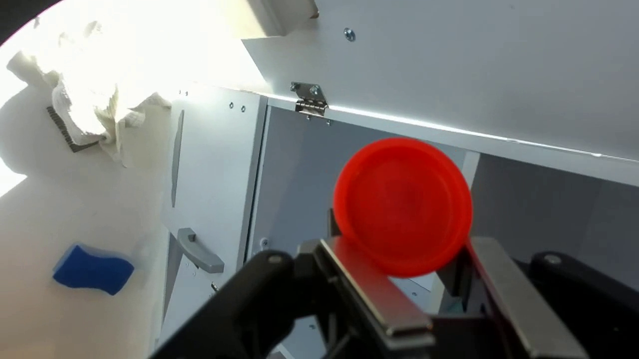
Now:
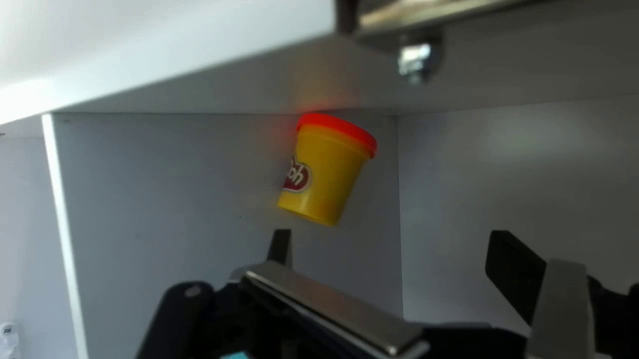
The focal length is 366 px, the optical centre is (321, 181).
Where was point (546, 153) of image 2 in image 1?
out of view
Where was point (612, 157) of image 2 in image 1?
out of view
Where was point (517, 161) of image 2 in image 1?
out of view
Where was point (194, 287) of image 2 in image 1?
on the gripper
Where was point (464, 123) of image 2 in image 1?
out of view
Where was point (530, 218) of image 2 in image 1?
out of view
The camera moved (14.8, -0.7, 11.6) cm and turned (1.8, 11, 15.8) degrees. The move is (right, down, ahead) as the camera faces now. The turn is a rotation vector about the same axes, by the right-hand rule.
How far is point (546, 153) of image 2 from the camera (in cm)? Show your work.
In image 1: out of view, so can't triangulate
Depth by eye ~ 26.0 cm
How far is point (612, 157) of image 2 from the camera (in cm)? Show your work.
In image 1: out of view, so can't triangulate
Depth by eye ~ 23.7 cm
